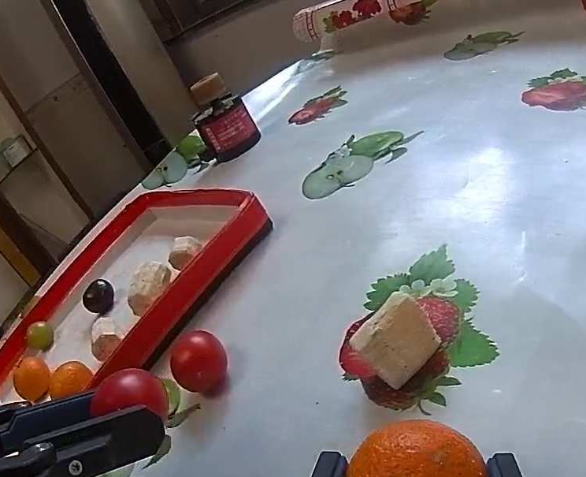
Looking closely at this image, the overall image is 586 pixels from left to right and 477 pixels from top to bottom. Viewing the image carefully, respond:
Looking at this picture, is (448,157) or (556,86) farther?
(556,86)

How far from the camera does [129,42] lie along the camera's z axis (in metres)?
1.888

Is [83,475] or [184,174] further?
[184,174]

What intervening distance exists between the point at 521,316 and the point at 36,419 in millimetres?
210

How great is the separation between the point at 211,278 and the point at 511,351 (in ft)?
0.658

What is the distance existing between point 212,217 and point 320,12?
379 millimetres

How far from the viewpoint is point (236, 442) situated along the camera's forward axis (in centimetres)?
21.3

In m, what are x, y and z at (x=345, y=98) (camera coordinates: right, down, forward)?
(0.051, -0.155, 0.518)

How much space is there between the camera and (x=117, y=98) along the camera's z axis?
195.7cm

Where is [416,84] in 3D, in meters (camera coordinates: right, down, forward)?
(0.115, -0.159, 0.464)

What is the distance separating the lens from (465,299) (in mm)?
213

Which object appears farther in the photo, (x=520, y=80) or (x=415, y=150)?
(x=520, y=80)

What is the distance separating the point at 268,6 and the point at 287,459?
72.41 inches

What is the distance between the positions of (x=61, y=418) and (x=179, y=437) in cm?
7.9

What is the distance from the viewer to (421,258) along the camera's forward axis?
0.250 meters

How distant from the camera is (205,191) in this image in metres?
0.395

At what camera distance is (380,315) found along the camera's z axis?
0.621 feet

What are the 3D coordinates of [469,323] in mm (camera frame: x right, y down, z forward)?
(77, 37, 201)

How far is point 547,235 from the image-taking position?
0.722 feet

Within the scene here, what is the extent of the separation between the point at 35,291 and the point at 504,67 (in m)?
2.125

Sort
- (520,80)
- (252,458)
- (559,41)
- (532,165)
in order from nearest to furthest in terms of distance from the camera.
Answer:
(252,458)
(532,165)
(520,80)
(559,41)

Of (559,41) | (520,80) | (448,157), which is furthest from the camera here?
(559,41)

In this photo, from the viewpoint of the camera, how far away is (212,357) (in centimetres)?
24.1
